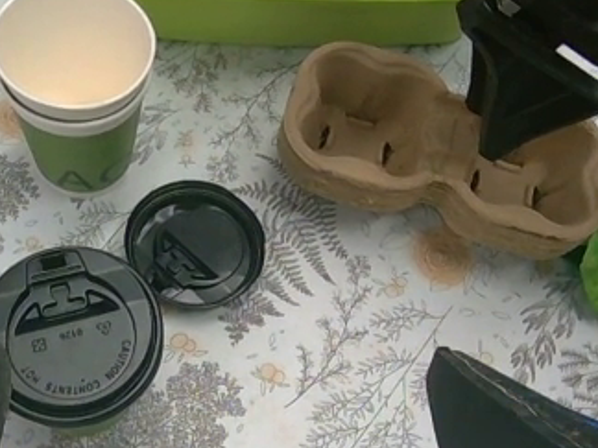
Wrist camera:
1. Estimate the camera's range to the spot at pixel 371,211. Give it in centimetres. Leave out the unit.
53.0
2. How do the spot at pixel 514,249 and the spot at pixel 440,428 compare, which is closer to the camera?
spot at pixel 440,428
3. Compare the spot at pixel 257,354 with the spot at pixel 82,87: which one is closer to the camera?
spot at pixel 82,87
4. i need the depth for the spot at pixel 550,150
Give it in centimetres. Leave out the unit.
52.4
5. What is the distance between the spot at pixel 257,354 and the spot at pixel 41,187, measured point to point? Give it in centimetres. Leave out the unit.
18.6
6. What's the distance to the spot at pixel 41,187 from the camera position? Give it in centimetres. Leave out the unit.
48.3
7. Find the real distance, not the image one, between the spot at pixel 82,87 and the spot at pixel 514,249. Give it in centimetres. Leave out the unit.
28.9
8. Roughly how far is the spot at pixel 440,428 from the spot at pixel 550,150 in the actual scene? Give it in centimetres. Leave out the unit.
41.6
